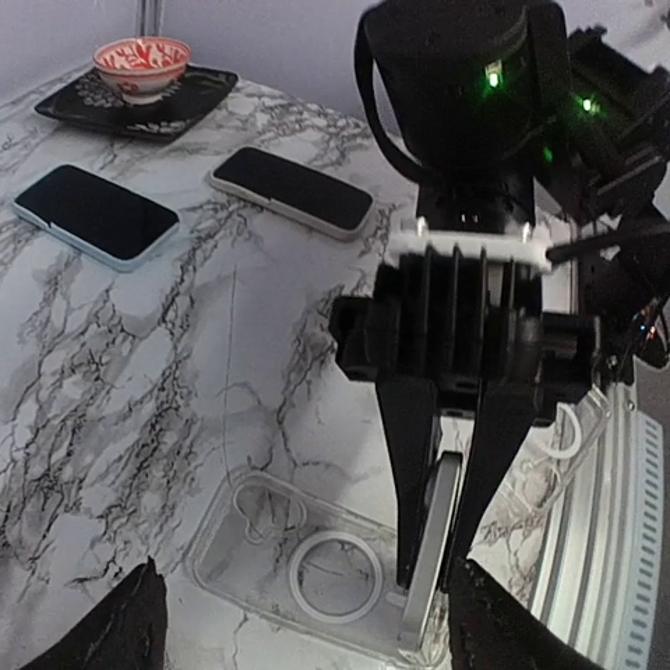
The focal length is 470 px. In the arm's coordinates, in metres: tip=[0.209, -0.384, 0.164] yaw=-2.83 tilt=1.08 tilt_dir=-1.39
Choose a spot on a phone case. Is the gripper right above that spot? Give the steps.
Phone case: at (219, 184)
Where the gripper would land: (239, 620)
Offset right in the picture ≈ -0.042 m
Offset up in the picture ≈ 0.355 m
Picture right, in the arm's axes = (cos(yaw), sin(yaw)) = (cos(-2.83), sin(-2.83)) = (-0.952, -0.307)
Picture up, in the arm's axes = (-sin(yaw), cos(yaw)) = (0.307, -0.952)
Move = offset right × picture right + offset up × picture up = -0.042 × (-0.952, -0.307) + 0.355 × (0.307, -0.952) = (0.149, -0.325) m
Goal = tip + move = (0.209, -0.384) + (0.149, -0.325) = (0.358, -0.709) m
Distance to move = √(0.149² + (-0.325)²) = 0.358 m
Lined up (within 0.02 m)? 0.358 ≥ 0.02, so no
